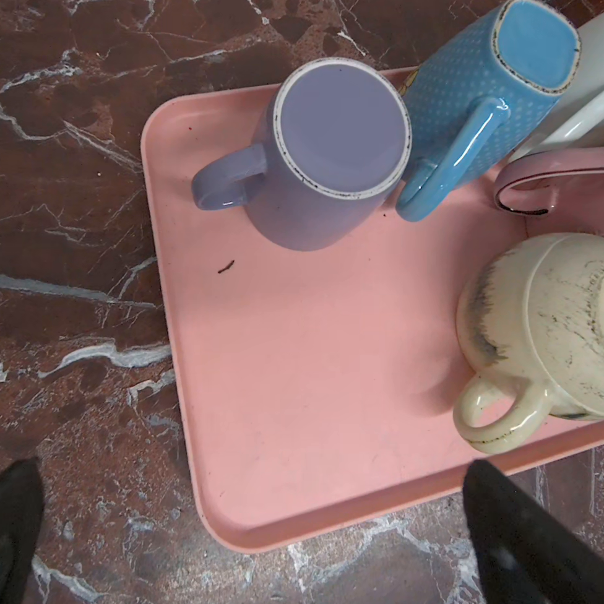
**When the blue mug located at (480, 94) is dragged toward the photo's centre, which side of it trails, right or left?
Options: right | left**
right

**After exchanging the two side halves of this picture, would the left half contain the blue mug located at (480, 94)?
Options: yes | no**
yes

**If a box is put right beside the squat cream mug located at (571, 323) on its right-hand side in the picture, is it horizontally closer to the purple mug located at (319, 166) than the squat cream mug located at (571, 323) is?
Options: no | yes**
no

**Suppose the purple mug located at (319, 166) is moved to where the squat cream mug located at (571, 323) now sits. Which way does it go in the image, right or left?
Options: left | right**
right

